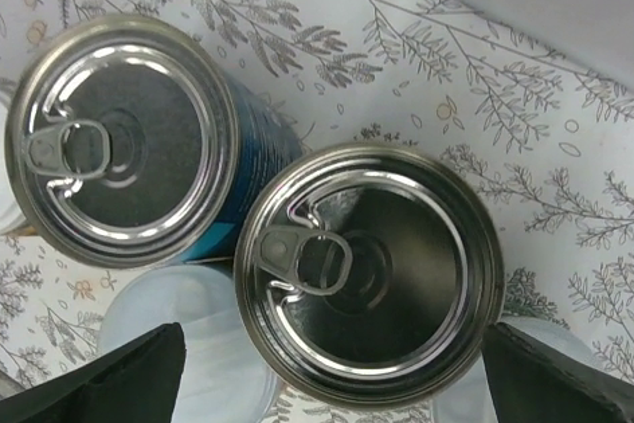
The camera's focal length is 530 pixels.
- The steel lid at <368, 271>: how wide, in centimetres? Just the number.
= 8.4
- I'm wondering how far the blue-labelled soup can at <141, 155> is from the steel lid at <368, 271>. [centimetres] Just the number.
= 8.7
